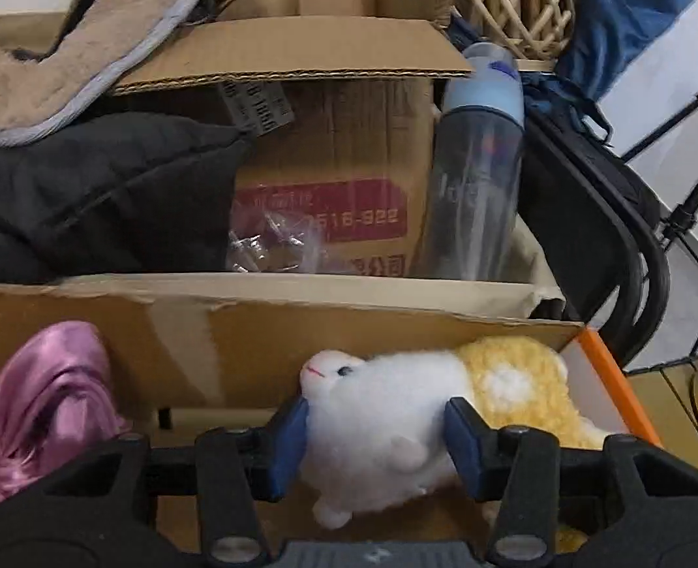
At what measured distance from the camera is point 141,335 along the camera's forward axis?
0.159 meters

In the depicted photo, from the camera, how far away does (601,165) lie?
1.664 ft

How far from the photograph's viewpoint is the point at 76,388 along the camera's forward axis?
0.408 feet

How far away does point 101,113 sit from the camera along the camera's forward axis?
206mm

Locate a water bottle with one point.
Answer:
(477,166)

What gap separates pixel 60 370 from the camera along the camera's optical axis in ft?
0.401

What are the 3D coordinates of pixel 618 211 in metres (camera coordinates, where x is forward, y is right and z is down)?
(0.314, 0.195, -0.053)

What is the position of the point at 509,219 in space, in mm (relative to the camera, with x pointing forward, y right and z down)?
(345, 118, -48)

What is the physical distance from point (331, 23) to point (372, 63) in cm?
6.9

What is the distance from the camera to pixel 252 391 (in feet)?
0.633

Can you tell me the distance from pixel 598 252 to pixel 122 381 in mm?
290

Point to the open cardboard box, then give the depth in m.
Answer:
(226,335), 0.169 m

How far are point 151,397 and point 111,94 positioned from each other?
0.145m

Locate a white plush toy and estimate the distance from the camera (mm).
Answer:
(383, 420), 139 mm

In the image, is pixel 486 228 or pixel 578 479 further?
pixel 486 228

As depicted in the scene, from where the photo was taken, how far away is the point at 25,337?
0.137 meters

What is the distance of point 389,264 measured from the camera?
0.363 meters

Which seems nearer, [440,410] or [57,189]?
[440,410]

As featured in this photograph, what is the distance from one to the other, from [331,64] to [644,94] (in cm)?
92.3

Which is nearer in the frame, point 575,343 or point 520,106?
point 575,343
